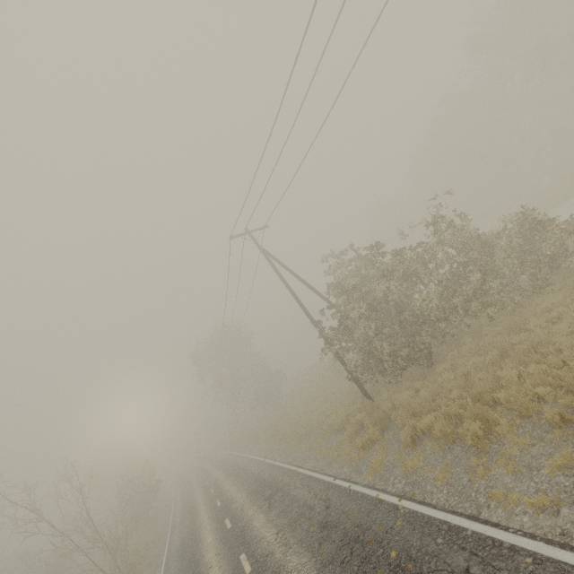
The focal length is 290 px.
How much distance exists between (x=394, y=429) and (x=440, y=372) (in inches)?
118

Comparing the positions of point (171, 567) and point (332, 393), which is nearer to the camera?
point (171, 567)

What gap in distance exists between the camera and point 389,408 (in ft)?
40.7

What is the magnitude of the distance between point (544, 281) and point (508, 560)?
10921 mm

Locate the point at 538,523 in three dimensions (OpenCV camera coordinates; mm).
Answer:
(3999, 3757, 4562)

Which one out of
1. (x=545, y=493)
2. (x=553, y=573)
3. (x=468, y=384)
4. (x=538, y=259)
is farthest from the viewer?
(x=538, y=259)

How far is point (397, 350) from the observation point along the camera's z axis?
1302cm

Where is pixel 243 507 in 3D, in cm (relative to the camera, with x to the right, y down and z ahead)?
(-212, 1073, 1399)

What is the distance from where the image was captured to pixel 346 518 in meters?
7.74

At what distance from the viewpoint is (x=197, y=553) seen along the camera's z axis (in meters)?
12.9

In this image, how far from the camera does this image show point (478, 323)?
12766 millimetres

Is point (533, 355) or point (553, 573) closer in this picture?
point (553, 573)

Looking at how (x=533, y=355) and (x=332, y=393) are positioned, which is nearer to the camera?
(x=533, y=355)

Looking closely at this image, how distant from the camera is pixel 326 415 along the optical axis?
62.7 ft

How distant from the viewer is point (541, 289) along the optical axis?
11742 millimetres

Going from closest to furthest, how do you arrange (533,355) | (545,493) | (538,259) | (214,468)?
(545,493) < (533,355) < (538,259) < (214,468)
